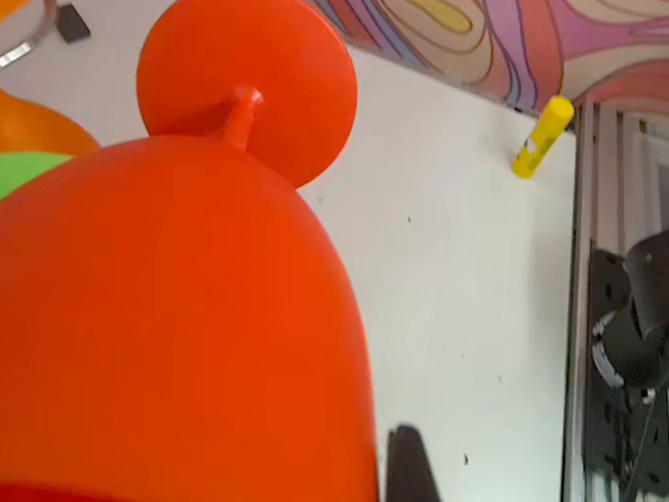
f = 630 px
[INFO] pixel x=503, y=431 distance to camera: 53.0 centimeters
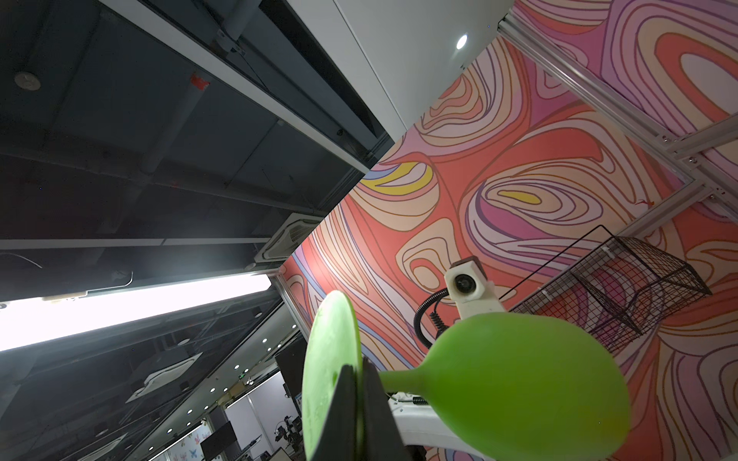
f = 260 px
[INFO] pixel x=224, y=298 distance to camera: 72.7 centimeters
